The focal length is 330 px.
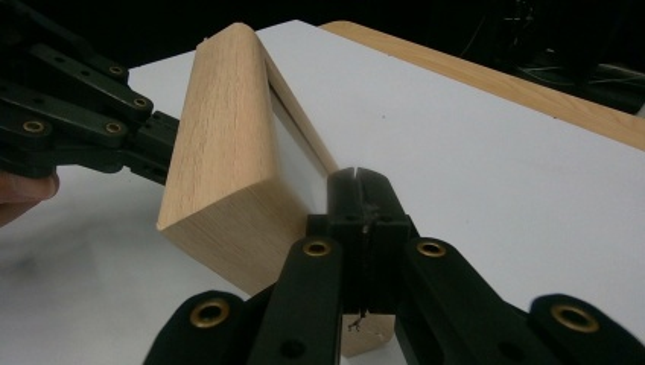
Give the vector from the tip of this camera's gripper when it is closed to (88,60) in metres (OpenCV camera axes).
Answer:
(-0.115, -0.062, 0.037)

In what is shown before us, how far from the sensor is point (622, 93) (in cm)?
146.6

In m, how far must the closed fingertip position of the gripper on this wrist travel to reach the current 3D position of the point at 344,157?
0.16

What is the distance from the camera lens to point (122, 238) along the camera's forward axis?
218 mm

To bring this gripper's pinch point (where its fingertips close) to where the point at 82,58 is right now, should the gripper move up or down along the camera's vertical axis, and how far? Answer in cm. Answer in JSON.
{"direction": "up", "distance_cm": 6.2}

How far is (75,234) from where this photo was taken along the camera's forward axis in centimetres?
22.1

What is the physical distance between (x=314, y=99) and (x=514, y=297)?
0.812ft

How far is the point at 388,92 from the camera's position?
34.5 centimetres

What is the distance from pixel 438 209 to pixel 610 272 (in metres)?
0.10

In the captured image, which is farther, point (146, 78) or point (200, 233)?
point (146, 78)

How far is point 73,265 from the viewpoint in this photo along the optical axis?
20.3cm

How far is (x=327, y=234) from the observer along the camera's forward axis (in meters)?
0.08

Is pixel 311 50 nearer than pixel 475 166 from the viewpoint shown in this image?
No

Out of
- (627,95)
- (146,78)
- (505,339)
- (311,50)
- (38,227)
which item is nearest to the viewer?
(505,339)

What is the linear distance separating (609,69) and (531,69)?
312mm

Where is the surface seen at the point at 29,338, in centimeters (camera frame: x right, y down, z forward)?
(-15.2, 8.1, 17.1)

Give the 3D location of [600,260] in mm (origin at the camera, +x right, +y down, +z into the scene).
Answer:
(162, 46, 191)

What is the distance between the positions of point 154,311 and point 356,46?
389 mm

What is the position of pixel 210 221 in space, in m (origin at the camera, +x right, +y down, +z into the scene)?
(-0.026, 0.009, 0.078)

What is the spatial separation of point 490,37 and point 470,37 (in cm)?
9.6

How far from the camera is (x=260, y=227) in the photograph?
0.273 ft

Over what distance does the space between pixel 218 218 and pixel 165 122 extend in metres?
0.10

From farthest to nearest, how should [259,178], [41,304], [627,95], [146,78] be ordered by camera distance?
[627,95] → [146,78] → [41,304] → [259,178]

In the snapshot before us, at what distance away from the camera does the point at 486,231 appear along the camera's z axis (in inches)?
8.23

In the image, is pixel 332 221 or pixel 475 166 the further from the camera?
pixel 475 166

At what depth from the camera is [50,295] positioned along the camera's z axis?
0.19m

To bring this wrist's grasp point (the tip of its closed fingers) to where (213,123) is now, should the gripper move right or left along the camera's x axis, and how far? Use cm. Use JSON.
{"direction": "left", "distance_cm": 4.0}
